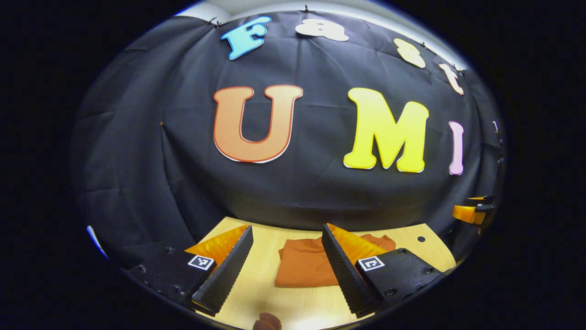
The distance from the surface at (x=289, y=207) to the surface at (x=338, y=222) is 8.7 inches.
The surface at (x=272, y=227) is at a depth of 24.1 inches.
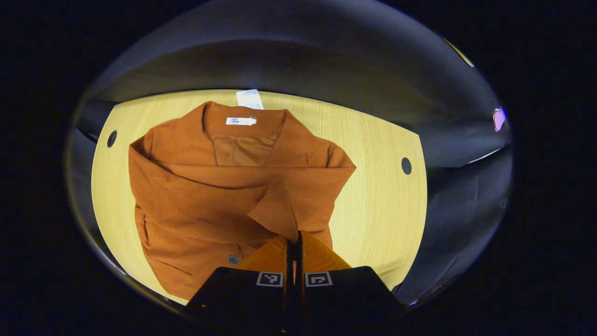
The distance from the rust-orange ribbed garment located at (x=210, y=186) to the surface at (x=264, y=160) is 4.3 inches.
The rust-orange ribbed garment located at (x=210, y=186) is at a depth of 8.4 inches.
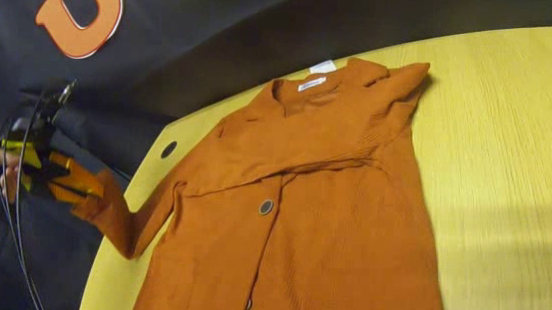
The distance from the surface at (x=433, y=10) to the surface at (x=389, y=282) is 19.4 inches.
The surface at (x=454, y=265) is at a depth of 8.6 inches.
